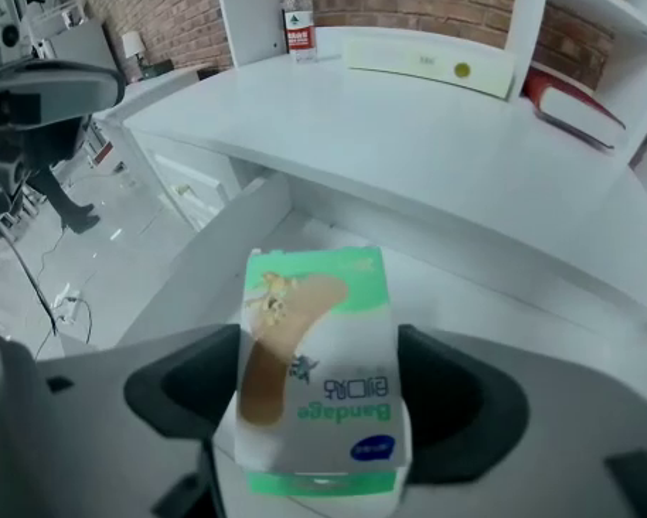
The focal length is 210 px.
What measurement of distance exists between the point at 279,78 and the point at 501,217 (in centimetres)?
43.1

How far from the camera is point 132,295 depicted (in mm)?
963

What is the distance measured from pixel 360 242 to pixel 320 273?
0.601ft

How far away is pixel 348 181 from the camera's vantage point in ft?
0.494

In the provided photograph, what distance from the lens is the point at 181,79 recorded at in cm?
68.7

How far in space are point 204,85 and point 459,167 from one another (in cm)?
55.7

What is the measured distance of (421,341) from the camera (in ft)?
0.249

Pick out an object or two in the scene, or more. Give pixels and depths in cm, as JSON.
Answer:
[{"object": "small green-and-white bandage box", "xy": [316, 343], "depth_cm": 8.8}]

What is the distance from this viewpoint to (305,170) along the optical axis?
16.4cm

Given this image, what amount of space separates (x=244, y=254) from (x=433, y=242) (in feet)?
0.726

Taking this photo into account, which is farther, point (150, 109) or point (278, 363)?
point (150, 109)

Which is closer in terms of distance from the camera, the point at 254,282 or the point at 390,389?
the point at 390,389

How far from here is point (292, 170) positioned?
0.170 m

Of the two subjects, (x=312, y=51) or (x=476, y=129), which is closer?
(x=476, y=129)

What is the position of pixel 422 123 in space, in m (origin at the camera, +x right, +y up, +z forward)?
(0.111, 0.143, 0.192)

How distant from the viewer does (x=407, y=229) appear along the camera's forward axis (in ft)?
0.740

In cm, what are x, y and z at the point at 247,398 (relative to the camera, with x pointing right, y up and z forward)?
(-3.0, -5.8, 7.9)

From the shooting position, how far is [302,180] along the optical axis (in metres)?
0.247
